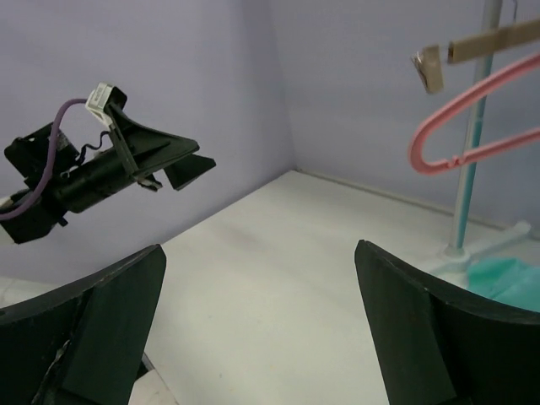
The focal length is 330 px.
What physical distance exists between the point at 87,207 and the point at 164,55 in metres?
0.531

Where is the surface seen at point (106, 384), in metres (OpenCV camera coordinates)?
(-0.048, 0.052, 0.096)

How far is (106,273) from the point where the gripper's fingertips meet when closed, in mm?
65

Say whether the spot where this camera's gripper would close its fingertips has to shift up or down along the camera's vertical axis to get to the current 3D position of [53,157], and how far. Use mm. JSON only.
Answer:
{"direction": "up", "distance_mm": 77}

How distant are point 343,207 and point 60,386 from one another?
2.825ft

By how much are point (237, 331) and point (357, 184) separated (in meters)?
0.609

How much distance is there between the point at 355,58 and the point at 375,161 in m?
0.282

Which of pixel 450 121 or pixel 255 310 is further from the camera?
pixel 450 121

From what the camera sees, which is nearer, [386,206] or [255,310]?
[255,310]

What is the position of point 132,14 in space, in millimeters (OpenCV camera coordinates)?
(-313, -429, 743)

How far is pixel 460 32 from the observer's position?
648 millimetres

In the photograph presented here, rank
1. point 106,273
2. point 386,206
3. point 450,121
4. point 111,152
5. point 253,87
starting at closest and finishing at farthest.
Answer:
point 106,273 < point 111,152 < point 450,121 < point 386,206 < point 253,87

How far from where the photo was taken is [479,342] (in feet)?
0.200

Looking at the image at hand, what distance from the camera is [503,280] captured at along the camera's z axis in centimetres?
54.2

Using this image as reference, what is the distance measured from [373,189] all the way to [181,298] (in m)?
0.605

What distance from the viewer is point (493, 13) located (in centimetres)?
42.2

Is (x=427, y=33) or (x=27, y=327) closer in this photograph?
(x=27, y=327)

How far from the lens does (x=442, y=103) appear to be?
73.6 centimetres

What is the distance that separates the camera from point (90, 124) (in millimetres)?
752

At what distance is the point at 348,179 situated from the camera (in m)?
1.059

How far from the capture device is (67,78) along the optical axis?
700mm

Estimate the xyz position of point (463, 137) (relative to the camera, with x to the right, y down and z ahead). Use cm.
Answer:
(42.7, -15.1, 73.4)

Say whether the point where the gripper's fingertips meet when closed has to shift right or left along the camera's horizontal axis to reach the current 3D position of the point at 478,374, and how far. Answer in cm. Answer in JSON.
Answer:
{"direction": "right", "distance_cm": 4.4}

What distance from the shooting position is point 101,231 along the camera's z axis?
0.844 m

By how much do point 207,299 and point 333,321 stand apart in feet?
0.875

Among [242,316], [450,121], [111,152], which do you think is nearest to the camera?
[111,152]

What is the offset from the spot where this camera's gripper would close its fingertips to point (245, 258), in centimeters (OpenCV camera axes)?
(-5.8, 10.8, 64.4)
